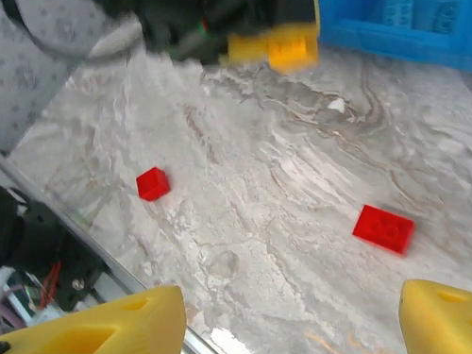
For alignment with the red lego seen at (384, 228), the direction of travel is right.
Projected onto the approach axis, the distance from the fingertips to the red lego seen at (384, 228) comes to 203 mm.
